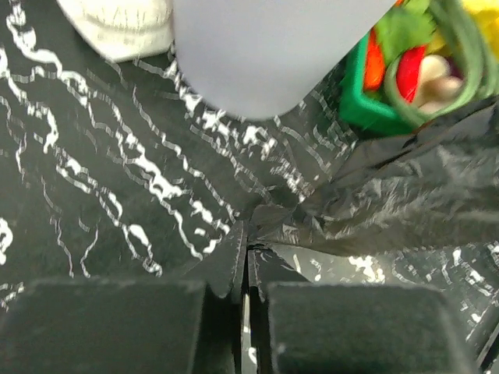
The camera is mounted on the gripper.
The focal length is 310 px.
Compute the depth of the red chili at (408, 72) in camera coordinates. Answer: From the viewpoint of this photo, the red chili at (408, 72) is 0.409 meters away.
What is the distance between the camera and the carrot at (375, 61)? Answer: The distance from the camera to the carrot at (375, 61) comes out to 0.411 meters.
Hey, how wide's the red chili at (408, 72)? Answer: A gripper closing on the red chili at (408, 72) needs an opening of about 0.027 meters.
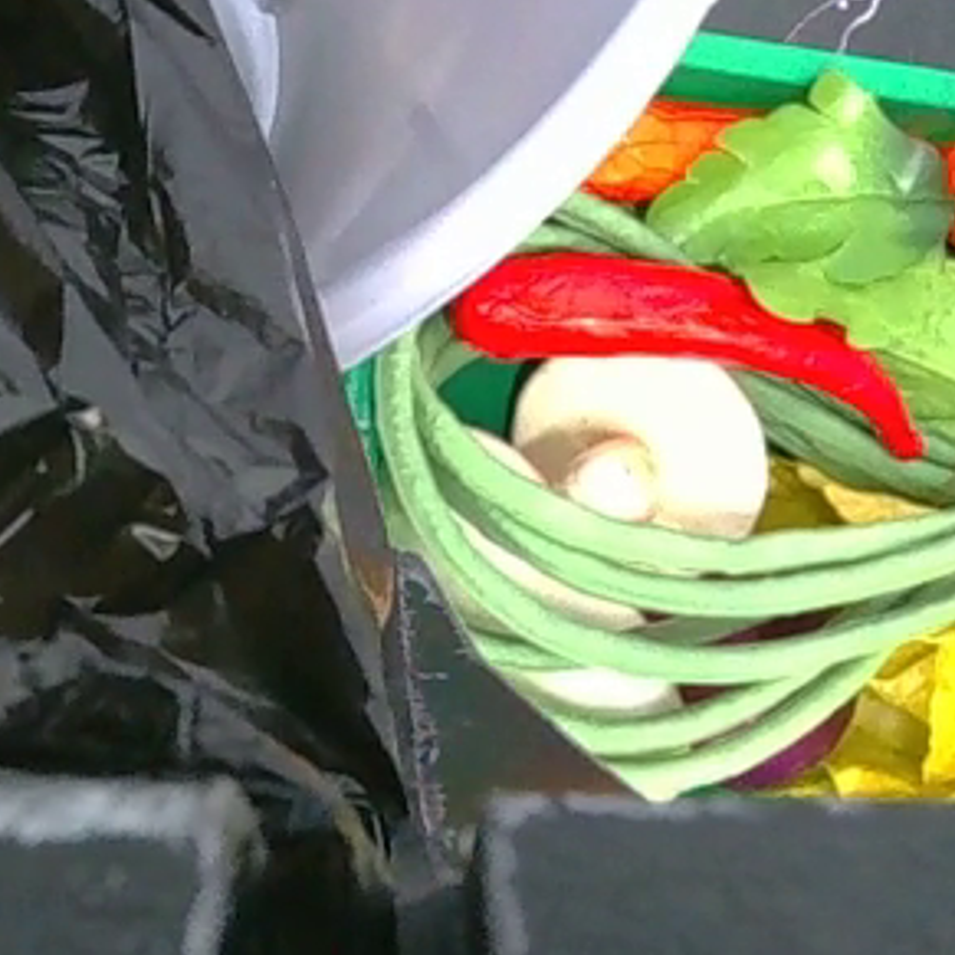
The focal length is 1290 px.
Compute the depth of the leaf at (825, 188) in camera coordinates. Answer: From the viewpoint of this photo, the leaf at (825, 188) is 0.389 meters away.
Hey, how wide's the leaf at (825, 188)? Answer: A gripper closing on the leaf at (825, 188) needs an opening of about 0.063 meters.
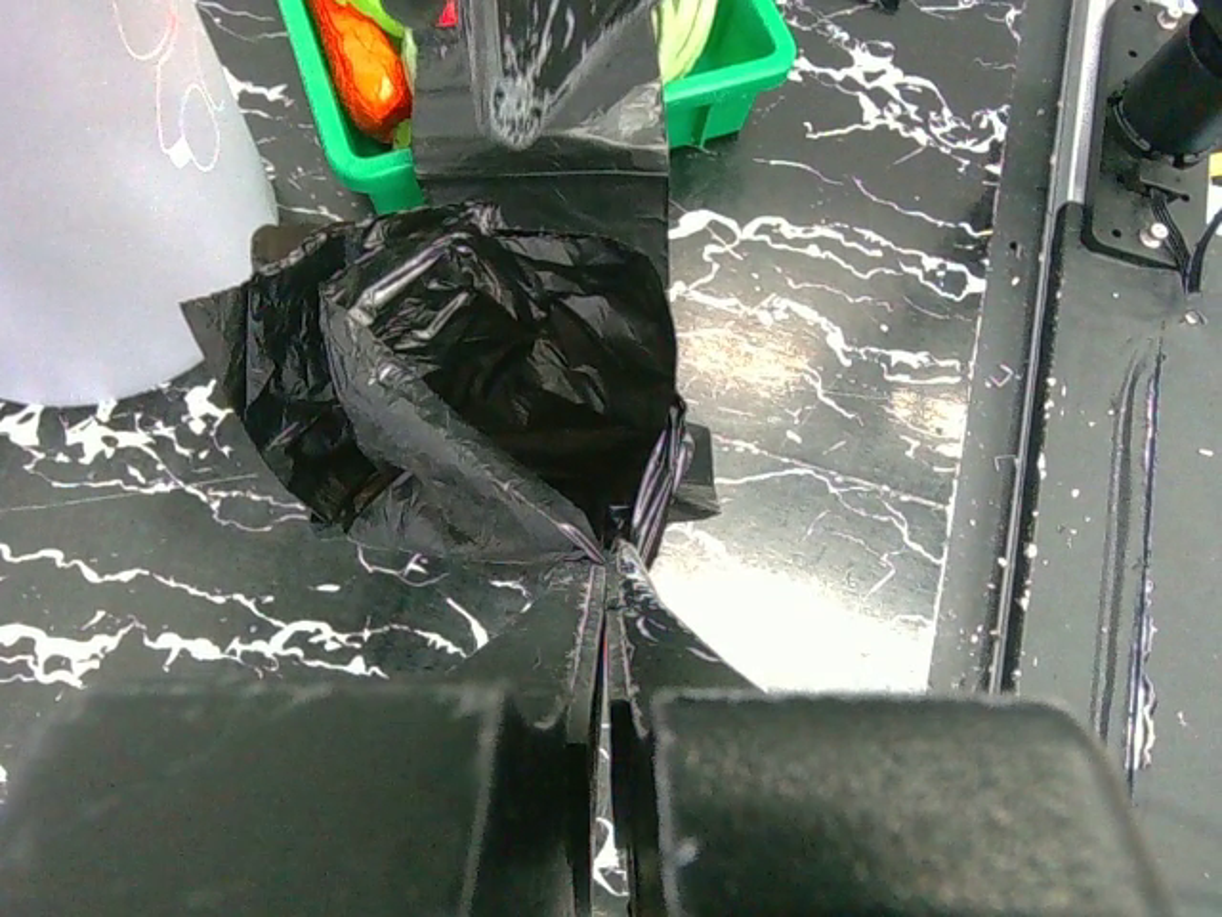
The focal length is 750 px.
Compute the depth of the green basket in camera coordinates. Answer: From the viewpoint of this photo, the green basket is 0.407 meters away.
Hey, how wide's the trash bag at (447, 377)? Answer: A gripper closing on the trash bag at (447, 377) needs an opening of about 0.093 meters.
